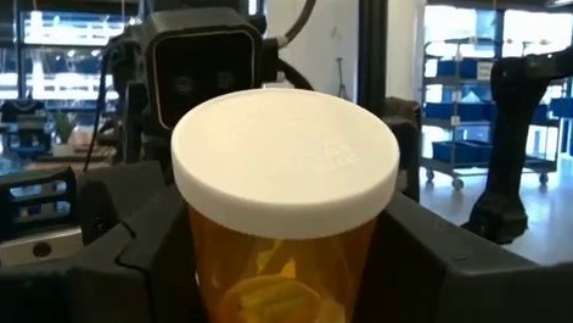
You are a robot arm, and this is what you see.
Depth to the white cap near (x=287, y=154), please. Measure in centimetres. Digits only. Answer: 7.3
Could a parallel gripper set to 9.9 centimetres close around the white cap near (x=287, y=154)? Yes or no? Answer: yes
